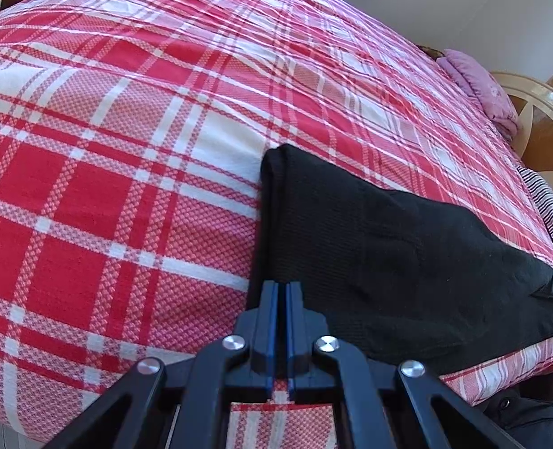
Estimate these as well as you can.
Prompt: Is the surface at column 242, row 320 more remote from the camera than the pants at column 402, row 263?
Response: No.

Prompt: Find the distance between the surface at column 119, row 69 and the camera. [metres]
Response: 0.147 metres.

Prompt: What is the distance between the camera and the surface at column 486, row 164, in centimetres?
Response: 50.5 centimetres.

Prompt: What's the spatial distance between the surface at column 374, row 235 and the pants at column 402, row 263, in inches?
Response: 1.2 inches.

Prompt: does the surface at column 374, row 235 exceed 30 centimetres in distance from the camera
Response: No.

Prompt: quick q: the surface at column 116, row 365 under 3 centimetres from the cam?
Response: No.

